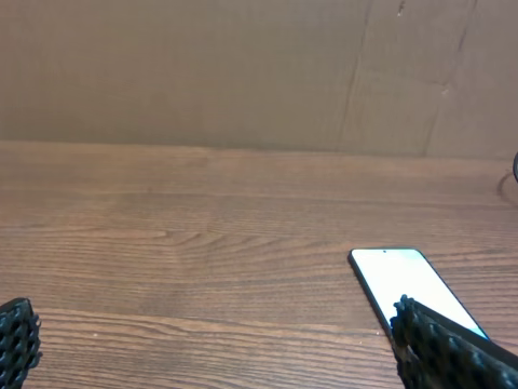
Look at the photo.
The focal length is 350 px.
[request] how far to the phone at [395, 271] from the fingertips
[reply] 306mm
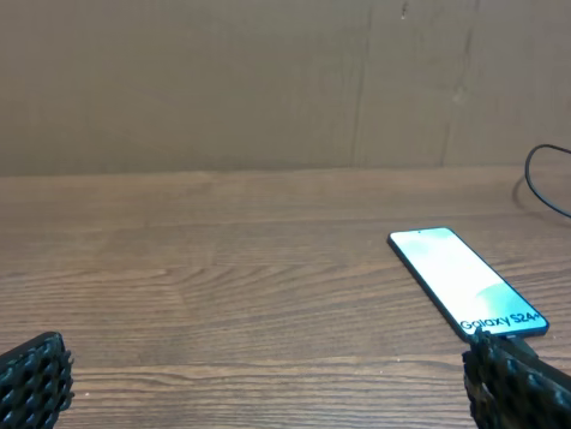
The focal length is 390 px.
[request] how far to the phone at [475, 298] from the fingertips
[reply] 319mm
